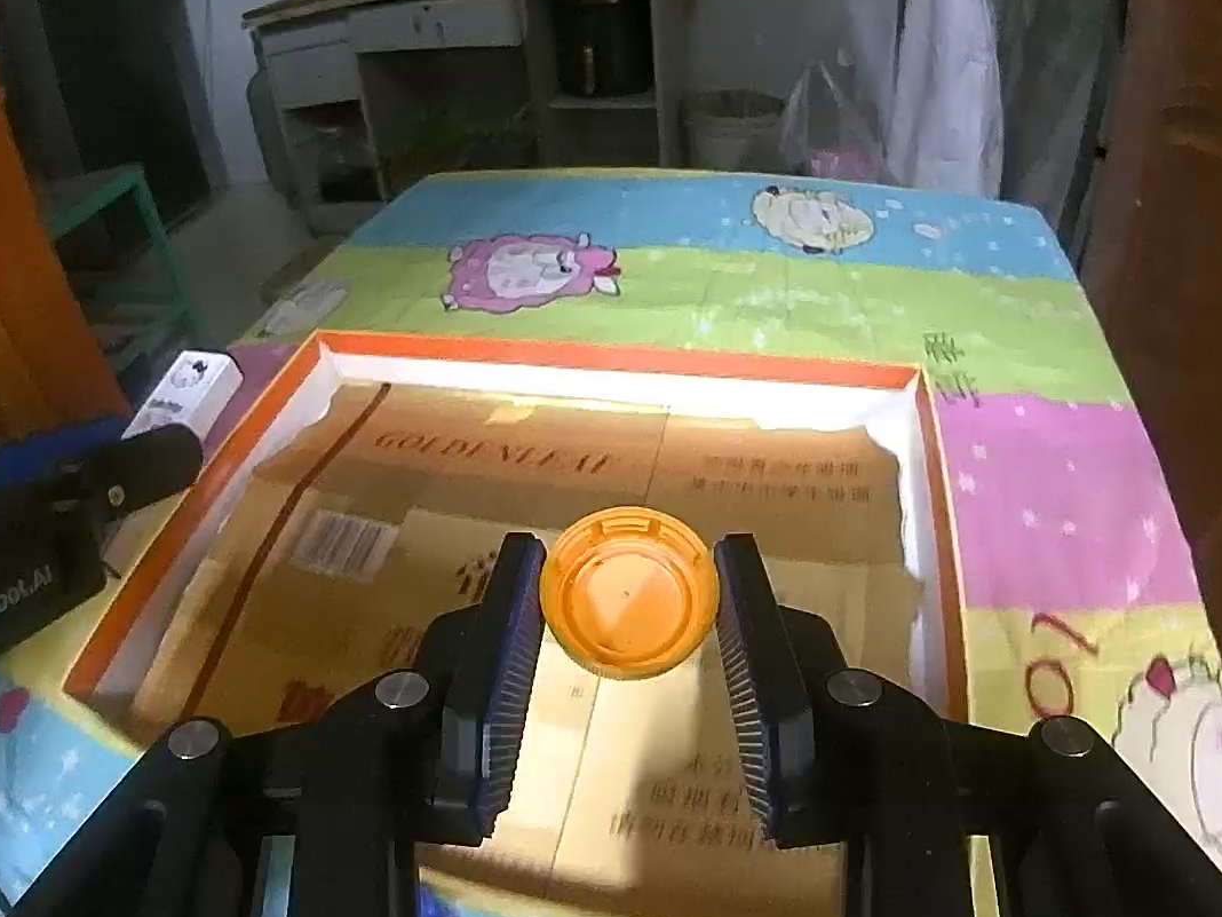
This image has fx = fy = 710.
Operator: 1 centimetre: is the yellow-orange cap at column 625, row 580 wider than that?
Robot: Yes
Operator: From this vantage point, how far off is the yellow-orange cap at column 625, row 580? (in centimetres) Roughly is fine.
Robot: The camera is 12 centimetres from the yellow-orange cap at column 625, row 580.
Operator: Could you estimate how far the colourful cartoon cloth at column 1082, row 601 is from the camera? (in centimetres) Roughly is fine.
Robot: Looks like 22 centimetres.
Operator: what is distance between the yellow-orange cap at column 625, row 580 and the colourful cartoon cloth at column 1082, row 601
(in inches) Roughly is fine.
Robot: Roughly 8 inches.
